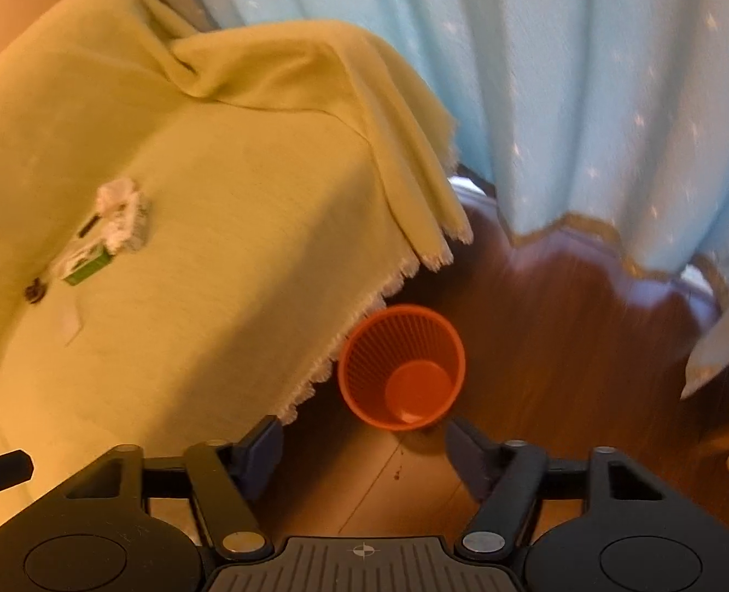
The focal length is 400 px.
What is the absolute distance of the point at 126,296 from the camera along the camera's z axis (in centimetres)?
54.7

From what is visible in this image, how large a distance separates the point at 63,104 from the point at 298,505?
3.264ft

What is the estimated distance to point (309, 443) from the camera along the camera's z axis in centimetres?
80.0

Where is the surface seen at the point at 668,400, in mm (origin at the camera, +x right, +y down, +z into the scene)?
(601, 193, 623)

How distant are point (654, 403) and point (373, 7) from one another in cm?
89.2

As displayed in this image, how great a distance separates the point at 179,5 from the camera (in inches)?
27.79

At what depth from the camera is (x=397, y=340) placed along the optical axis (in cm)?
73.7

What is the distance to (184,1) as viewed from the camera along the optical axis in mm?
701

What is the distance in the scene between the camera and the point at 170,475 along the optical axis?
7.4 cm

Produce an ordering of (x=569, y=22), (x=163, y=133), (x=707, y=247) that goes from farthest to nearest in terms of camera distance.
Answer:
(x=163, y=133)
(x=707, y=247)
(x=569, y=22)

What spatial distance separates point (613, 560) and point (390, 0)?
76.1cm

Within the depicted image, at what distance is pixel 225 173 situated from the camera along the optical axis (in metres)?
0.615

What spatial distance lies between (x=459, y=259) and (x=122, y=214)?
700 mm

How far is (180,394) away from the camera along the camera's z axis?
485 mm

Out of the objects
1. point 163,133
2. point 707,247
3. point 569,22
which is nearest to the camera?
point 569,22

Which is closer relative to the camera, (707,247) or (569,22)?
(569,22)

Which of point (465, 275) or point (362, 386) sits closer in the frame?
point (362, 386)

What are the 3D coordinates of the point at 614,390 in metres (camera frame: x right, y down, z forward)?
(0.487, 0.174, 0.671)

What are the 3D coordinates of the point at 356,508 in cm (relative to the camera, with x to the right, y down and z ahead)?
(-1.6, 41.0, 71.8)

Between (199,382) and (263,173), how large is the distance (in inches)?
12.62

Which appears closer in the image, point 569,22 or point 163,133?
point 569,22

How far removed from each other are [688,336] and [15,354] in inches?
54.63

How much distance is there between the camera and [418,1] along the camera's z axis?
54.2 centimetres
